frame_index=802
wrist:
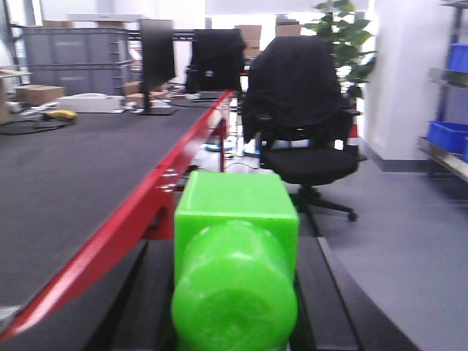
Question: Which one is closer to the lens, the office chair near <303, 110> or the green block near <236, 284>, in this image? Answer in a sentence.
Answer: Of the office chair near <303, 110> and the green block near <236, 284>, the camera is closer to the green block.

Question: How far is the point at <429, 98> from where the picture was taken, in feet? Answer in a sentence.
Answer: The estimated depth of the point at <429, 98> from the camera is 9.0 feet.

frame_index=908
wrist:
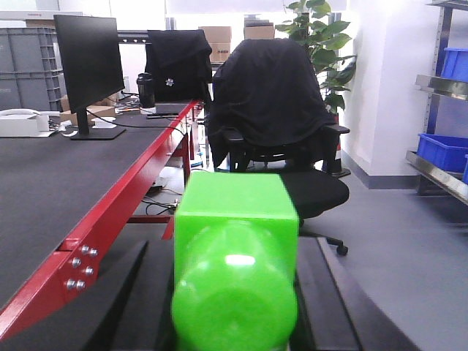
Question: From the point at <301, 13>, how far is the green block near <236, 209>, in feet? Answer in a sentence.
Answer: A string stretched from the point at <301, 13> to the green block near <236, 209> would measure 10.3 feet.

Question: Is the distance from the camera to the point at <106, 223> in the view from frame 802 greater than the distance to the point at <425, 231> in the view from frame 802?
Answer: No

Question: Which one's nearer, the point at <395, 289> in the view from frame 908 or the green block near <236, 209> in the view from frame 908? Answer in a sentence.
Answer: Of the point at <395, 289> in the view from frame 908 and the green block near <236, 209> in the view from frame 908, the lower depth value goes to the green block near <236, 209> in the view from frame 908.

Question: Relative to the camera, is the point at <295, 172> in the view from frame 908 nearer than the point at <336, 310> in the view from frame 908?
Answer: No

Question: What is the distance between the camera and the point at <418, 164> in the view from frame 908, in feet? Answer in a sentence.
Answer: The point at <418, 164> in the view from frame 908 has a depth from the camera of 7.8 feet.

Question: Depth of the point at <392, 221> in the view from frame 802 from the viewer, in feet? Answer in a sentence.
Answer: The camera sees the point at <392, 221> in the view from frame 802 at a depth of 7.4 feet.

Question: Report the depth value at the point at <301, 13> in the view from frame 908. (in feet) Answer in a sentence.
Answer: The z-distance from the camera to the point at <301, 13> in the view from frame 908 is 9.6 feet.

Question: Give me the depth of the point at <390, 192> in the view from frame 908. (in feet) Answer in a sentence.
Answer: The distance from the camera to the point at <390, 192> in the view from frame 908 is 8.8 feet.

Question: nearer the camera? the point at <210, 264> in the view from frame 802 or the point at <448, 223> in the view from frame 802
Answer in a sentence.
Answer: Comparing how far the point at <210, 264> in the view from frame 802 and the point at <448, 223> in the view from frame 802 are from the camera, the nearer is the point at <210, 264> in the view from frame 802.

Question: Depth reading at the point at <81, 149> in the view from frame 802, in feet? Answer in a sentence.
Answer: The point at <81, 149> in the view from frame 802 has a depth from the camera of 4.1 feet.

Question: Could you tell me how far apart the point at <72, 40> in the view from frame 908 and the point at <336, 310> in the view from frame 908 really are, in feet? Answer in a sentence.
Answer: The direct distance between the point at <72, 40> in the view from frame 908 and the point at <336, 310> in the view from frame 908 works out to 4.5 feet.

